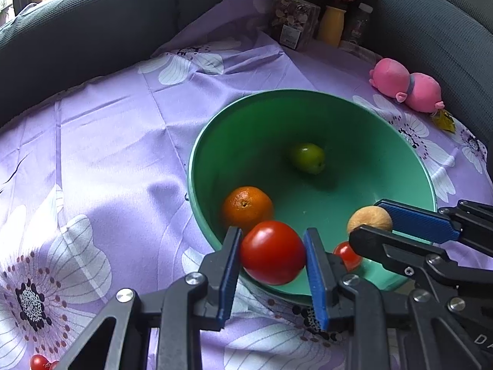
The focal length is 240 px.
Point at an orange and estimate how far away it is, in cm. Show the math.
Location: (248, 206)
Edge pixels: (223, 222), (267, 195)
Size in the image = √((267 − 223)² + (222 − 195)²) = 52 px
True size ≈ 4.2 cm
Depth = focal length × true size ÷ size in the image = 240 × 4.2 ÷ 52 = 19.4 cm
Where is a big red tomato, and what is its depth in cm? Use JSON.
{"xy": [271, 249], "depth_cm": 10.0}
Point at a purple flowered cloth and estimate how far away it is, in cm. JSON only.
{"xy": [79, 211], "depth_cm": 16.1}
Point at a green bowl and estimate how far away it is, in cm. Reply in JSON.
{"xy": [244, 143], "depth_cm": 23.1}
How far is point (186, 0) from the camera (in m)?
0.39
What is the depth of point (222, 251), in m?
0.10
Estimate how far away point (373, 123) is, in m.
0.23
